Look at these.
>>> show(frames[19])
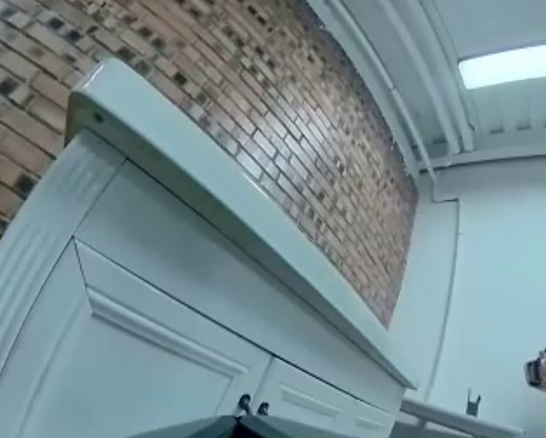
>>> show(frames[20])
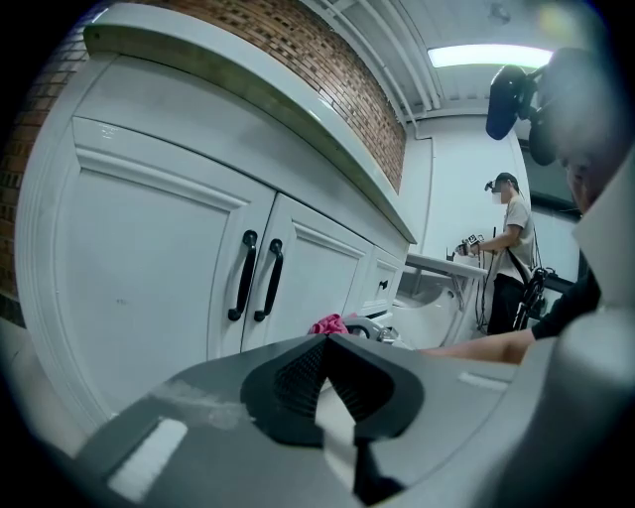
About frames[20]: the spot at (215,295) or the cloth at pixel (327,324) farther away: The cloth at pixel (327,324).
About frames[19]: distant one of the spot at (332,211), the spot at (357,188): The spot at (357,188).
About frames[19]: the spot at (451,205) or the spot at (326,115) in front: The spot at (326,115).
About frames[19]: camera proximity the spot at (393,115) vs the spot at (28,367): The spot at (28,367).
